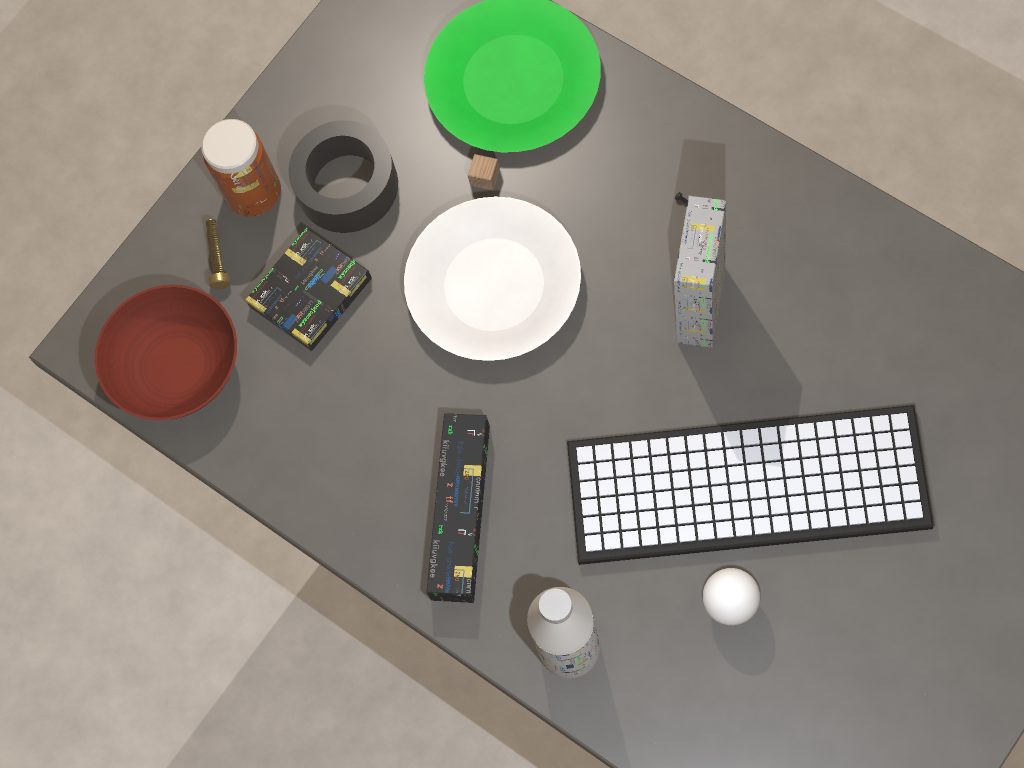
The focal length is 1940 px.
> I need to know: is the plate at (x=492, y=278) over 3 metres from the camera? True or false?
false
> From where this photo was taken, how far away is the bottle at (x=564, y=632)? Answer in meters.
1.80
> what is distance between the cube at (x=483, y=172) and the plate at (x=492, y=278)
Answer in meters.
0.12
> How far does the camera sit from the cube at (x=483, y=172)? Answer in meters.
2.11
